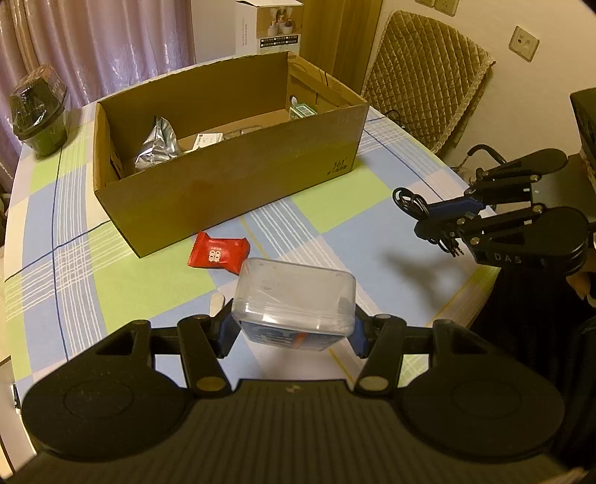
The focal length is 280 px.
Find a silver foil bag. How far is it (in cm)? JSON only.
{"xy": [158, 143], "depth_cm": 33.1}
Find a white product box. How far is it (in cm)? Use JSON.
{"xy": [268, 26], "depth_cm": 49.3}
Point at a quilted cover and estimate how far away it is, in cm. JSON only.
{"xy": [428, 75], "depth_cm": 72.0}
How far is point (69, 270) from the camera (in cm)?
28.3
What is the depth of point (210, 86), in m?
0.373
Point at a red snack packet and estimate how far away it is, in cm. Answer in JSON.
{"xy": [218, 253], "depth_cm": 30.6}
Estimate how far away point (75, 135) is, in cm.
41.7
